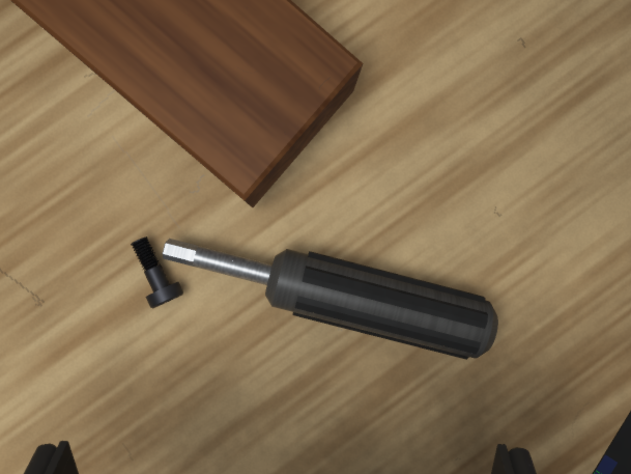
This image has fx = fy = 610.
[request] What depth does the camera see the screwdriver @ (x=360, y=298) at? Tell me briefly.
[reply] Estimated at 18.3 cm.
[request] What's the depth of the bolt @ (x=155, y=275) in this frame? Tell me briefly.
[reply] Looks like 19.3 cm.
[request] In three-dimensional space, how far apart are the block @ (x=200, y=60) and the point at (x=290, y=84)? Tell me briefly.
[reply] Best guess: 2.6 cm.
